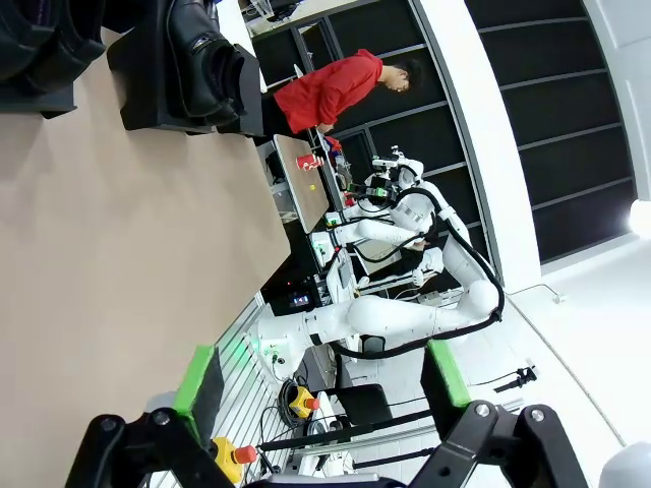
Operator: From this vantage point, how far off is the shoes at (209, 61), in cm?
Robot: It's 51.2 cm away.
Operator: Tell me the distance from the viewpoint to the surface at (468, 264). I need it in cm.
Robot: About 105.2 cm.
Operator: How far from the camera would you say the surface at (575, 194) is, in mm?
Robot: Approximately 4213 mm.
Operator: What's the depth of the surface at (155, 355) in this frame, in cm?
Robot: 45.0 cm or so.
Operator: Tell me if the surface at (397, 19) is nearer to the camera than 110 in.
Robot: No.
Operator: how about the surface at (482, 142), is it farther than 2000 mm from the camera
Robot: Yes.
